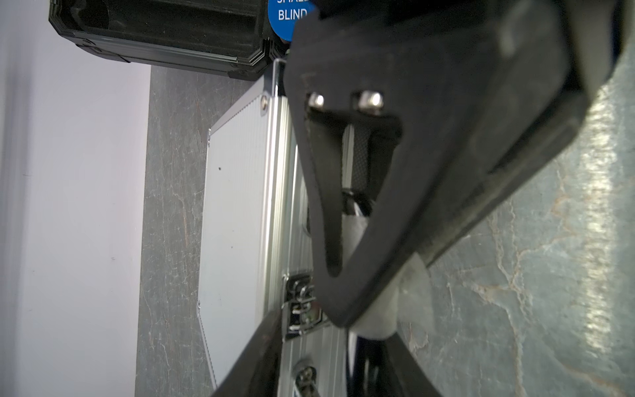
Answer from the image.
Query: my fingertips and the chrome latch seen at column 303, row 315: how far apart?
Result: 8 millimeters
